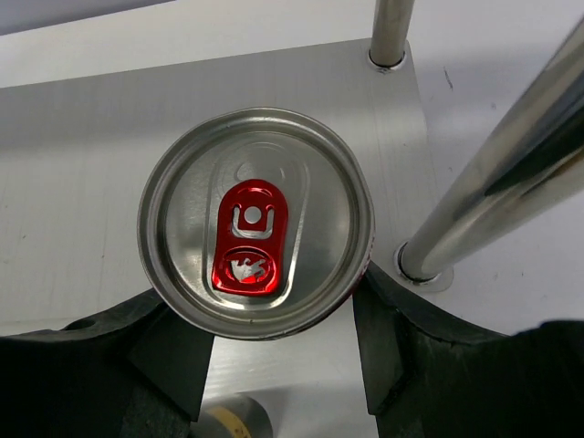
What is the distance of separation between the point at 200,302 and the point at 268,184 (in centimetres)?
3.1

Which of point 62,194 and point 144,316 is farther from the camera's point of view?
point 62,194

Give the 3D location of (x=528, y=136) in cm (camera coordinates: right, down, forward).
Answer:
(5.2, -1.8, 8.0)

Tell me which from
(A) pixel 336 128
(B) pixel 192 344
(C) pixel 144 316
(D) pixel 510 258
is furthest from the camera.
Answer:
(D) pixel 510 258

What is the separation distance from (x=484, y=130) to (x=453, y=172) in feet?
0.166

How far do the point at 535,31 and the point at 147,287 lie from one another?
410 millimetres

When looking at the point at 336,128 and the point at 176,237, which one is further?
the point at 336,128

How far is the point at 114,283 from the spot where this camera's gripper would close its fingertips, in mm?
153

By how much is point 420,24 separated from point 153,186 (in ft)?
1.200

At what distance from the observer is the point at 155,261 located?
80 millimetres

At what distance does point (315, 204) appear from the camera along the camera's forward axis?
0.081m

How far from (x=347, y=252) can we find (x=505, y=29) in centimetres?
37.5

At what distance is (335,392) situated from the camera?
0.266 metres

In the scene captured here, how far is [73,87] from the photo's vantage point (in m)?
0.294

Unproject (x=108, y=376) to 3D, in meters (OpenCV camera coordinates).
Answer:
(-0.033, 0.027, 0.060)

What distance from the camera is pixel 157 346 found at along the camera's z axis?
0.080m

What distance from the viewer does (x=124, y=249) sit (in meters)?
0.247

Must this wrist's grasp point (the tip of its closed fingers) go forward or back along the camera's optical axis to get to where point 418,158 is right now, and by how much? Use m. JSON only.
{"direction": "forward", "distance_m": 0.095}

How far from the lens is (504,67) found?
332 mm

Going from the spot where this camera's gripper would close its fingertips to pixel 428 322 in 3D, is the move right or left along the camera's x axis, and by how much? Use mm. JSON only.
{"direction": "right", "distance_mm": 33}

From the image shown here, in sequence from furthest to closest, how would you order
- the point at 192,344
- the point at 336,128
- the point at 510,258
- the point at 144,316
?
the point at 510,258, the point at 336,128, the point at 192,344, the point at 144,316

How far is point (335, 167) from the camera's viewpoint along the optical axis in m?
0.084

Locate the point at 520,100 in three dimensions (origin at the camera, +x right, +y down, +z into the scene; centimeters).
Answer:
(5.1, -2.7, 8.2)

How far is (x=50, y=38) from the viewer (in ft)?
1.326

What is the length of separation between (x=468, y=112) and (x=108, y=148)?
307 mm

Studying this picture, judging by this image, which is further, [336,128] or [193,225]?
[336,128]

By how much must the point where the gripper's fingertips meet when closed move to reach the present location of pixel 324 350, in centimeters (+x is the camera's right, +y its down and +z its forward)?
(2.4, 8.4, 12.6)
